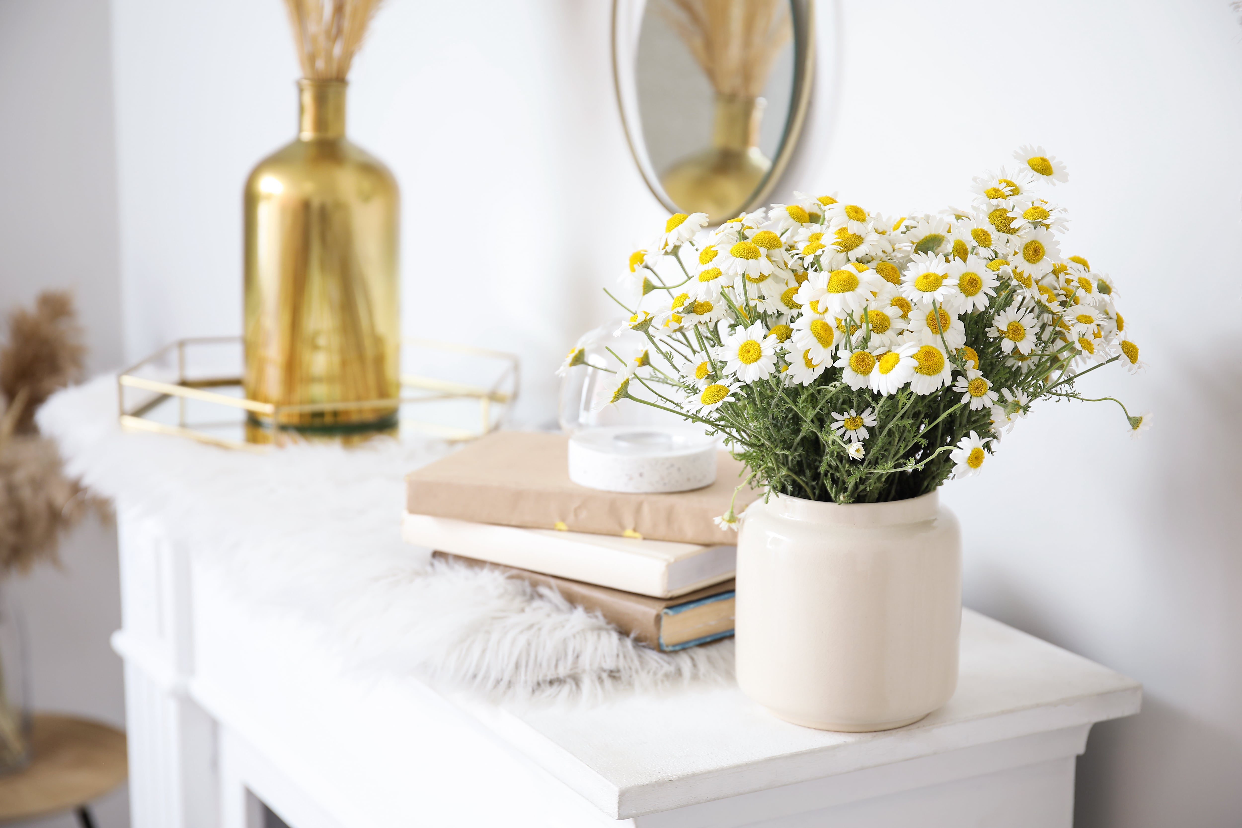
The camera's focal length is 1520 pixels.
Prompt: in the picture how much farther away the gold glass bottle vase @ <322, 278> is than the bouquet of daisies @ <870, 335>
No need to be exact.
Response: 0.7 metres

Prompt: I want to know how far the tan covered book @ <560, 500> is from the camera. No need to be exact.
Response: 1.1 metres

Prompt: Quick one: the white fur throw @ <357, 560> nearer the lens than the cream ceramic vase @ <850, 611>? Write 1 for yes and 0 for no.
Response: 0

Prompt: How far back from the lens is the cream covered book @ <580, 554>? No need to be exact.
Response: 1.1 metres

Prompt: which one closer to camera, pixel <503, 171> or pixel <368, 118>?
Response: pixel <503, 171>

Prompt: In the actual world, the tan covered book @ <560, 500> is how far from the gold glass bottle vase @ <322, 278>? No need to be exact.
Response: 0.6 metres

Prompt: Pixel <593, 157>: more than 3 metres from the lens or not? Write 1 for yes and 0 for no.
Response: 0

